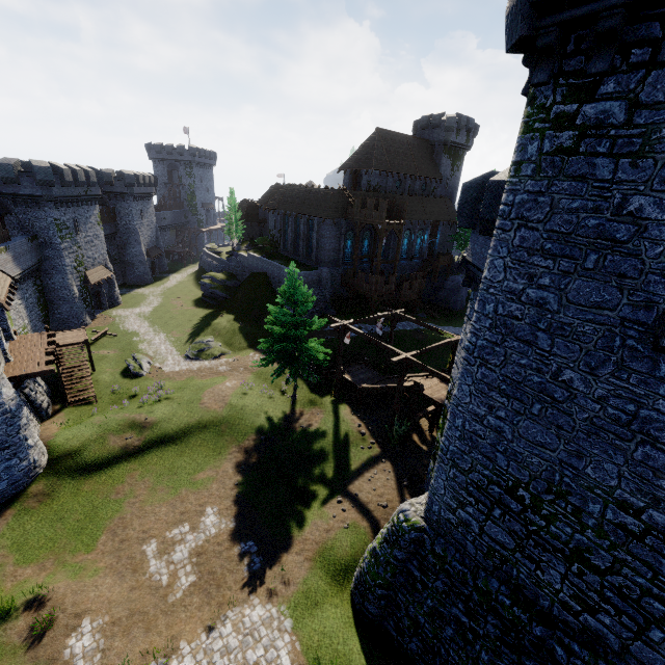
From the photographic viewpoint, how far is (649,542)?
22.4 feet

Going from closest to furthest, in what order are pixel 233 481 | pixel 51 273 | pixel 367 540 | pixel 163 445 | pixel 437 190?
pixel 367 540
pixel 233 481
pixel 163 445
pixel 51 273
pixel 437 190

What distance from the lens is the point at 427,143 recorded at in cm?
5228

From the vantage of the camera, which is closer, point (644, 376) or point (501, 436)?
point (644, 376)

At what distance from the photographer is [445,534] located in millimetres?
11273

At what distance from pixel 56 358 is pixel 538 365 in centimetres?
2948

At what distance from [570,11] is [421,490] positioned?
67.5 ft

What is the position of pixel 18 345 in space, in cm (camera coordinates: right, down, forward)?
(-1978, 82, 2092)

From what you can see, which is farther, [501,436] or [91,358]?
[91,358]

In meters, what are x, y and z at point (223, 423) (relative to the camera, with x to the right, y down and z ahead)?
(-7.88, 6.60, 24.12)

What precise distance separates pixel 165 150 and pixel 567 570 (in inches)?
3542

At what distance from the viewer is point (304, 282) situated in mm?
39188

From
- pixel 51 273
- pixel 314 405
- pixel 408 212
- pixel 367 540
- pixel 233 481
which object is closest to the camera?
pixel 367 540

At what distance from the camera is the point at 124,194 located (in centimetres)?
5112

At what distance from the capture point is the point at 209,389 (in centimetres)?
2814

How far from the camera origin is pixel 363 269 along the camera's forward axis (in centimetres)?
4462

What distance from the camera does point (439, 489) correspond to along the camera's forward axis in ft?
36.5

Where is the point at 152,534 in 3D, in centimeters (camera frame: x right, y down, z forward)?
(-901, 1010, 1661)

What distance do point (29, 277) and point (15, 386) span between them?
69.3 feet

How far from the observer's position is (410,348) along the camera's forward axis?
37.1 metres

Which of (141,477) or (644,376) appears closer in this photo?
(644,376)

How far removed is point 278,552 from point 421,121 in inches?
2340

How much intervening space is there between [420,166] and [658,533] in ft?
172
